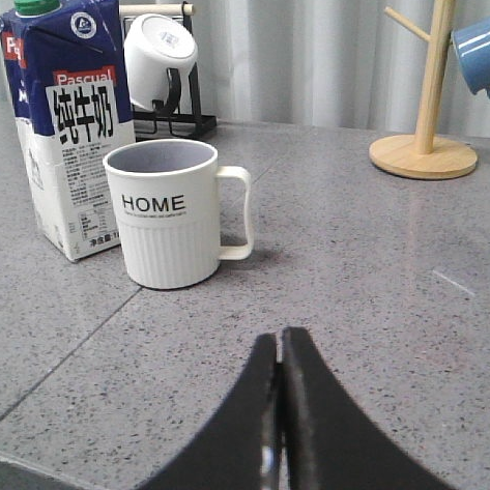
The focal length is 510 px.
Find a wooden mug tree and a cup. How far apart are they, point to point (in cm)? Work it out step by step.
Wooden mug tree: pixel (420, 155), depth ≈ 61.8 cm
Cup: pixel (163, 179), depth ≈ 34.5 cm
Difference across the image ≈ 25.8 cm
Depth difference = 61.8 − 34.5 = 27.3 cm
Straight-line distance = √(difference across the image² + depth difference²) = √(25.8² + 27.3²) = 37.6 cm
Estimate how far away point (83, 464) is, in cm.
26.0
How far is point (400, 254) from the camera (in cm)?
43.6
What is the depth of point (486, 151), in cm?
66.6
